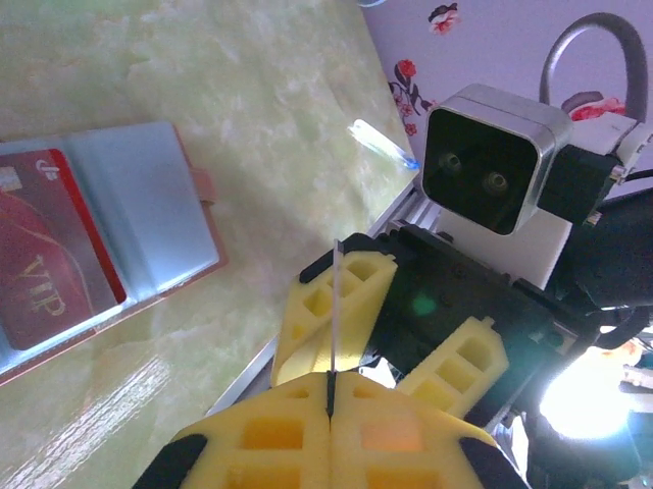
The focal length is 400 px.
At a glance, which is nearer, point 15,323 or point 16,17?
point 15,323

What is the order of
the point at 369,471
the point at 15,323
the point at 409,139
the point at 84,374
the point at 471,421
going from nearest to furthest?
1. the point at 369,471
2. the point at 471,421
3. the point at 15,323
4. the point at 84,374
5. the point at 409,139

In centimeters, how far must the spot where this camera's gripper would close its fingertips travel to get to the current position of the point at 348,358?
7.6

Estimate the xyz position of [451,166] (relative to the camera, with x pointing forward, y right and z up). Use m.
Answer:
(0.149, 0.047, 0.029)

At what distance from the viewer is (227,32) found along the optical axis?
335 millimetres

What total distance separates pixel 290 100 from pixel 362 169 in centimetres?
13.4

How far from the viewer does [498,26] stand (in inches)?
21.60

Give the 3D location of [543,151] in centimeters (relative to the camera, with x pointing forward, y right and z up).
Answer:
(12.2, 6.6, 2.8)

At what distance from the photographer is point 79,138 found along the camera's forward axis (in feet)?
0.699

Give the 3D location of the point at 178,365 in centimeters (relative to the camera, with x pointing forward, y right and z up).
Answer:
(24.5, -9.1, -7.4)

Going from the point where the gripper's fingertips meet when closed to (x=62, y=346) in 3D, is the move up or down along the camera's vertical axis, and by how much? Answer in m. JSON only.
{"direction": "down", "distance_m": 0.020}

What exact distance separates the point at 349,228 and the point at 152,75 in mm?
242

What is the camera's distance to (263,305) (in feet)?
1.027

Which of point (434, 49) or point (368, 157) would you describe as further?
point (434, 49)

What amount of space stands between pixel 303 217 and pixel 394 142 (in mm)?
270

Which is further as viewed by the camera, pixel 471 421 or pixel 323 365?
pixel 323 365

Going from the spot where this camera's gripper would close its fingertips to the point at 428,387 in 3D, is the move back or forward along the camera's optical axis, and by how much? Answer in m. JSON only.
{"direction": "forward", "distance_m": 0.030}

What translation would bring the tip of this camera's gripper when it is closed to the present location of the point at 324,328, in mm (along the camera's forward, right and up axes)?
(46, -2, 0)

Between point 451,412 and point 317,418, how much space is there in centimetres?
6.5

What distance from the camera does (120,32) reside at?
25.4cm

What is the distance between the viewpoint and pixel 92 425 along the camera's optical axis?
0.201 meters

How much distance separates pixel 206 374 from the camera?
260 mm

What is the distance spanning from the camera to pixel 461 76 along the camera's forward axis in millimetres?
596

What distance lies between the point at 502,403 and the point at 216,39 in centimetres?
32.9

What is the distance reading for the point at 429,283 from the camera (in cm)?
17.4

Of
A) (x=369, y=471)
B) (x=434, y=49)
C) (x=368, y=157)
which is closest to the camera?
(x=369, y=471)

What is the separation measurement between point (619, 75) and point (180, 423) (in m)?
0.637
